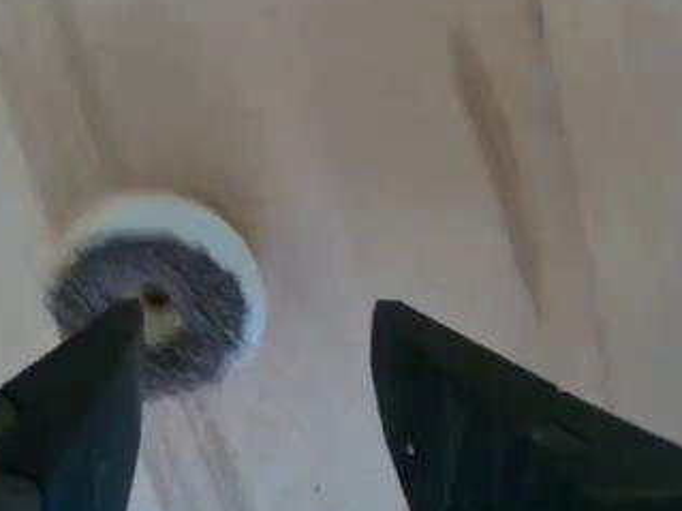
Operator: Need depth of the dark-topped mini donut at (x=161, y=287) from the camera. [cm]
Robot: 14.1 cm.
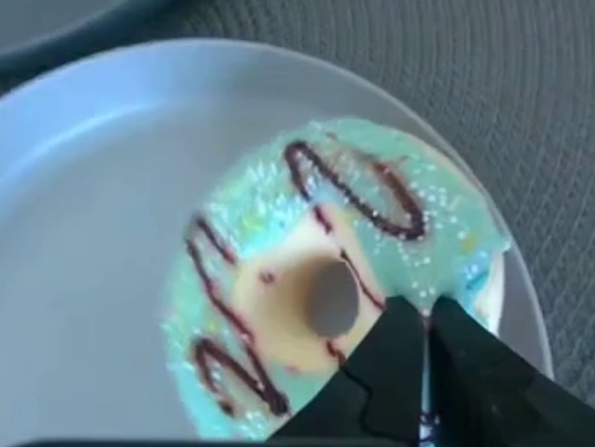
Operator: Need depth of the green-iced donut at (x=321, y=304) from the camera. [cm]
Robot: 13.1 cm.
